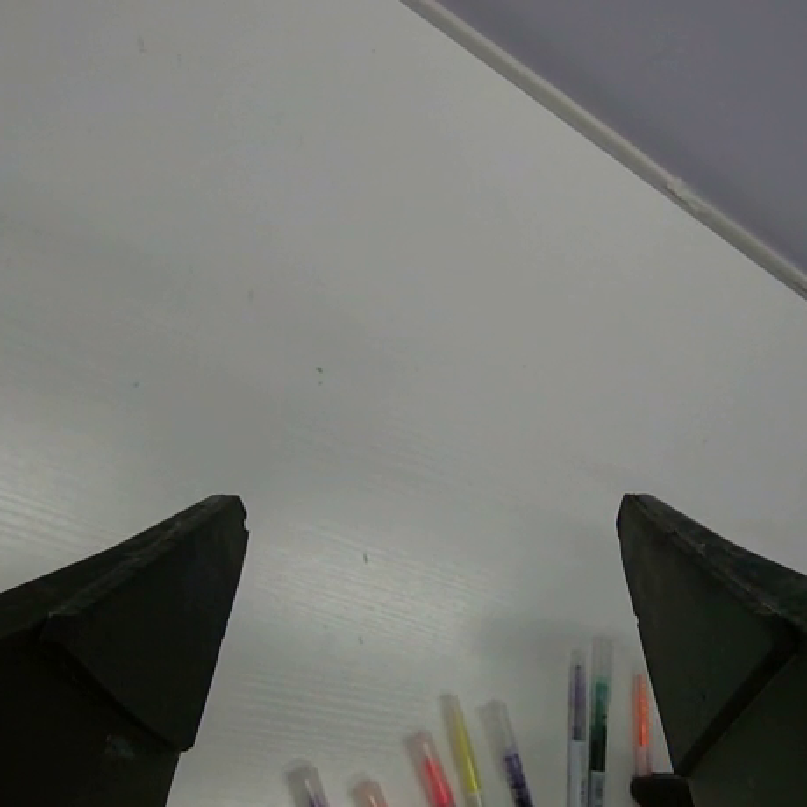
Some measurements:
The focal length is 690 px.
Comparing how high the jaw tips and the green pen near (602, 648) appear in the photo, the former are higher.
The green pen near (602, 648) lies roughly 34.6 cm from the fingertips.
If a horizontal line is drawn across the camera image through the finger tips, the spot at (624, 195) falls above it.
